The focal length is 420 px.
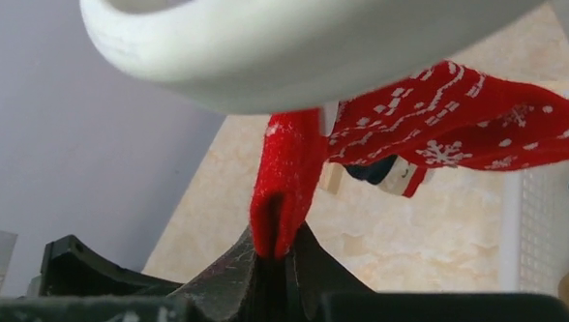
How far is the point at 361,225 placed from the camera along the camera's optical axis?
0.51 metres

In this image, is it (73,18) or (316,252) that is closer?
(316,252)

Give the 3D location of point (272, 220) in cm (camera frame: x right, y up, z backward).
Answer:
(-0.3, -1.5, -10.2)

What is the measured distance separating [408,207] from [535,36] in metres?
0.24

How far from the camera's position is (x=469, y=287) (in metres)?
0.42

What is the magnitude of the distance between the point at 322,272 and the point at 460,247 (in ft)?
1.29

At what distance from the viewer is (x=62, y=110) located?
58.2 cm

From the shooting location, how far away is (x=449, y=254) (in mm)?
439

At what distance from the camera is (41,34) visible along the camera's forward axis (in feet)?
1.76

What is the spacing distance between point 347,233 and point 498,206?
0.17 m

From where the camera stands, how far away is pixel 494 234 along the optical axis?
42.1cm

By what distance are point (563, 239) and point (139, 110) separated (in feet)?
1.91

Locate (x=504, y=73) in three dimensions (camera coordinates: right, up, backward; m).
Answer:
(0.254, 0.100, -0.474)

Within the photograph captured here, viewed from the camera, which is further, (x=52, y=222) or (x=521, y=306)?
(x=52, y=222)

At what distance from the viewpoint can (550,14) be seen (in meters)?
0.47

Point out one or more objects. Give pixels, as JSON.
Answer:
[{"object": "hanger", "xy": [317, 14]}, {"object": "red sock", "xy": [453, 125]}]

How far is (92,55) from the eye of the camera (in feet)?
1.93
